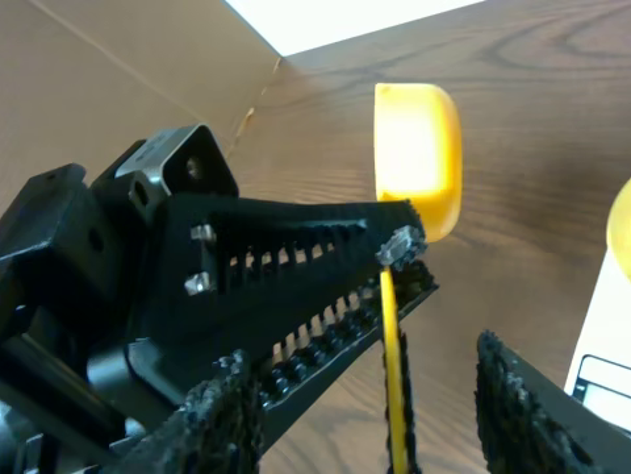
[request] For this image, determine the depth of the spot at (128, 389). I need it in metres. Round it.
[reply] The depth is 0.09 m.
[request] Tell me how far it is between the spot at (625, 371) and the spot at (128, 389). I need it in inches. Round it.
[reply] roughly 12 in
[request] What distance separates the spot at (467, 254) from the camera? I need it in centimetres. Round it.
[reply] The depth is 40 cm.
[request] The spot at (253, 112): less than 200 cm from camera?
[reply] yes
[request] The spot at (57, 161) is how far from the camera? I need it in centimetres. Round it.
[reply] Its depth is about 69 cm.
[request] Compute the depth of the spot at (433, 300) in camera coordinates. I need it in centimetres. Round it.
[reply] That's 41 cm.
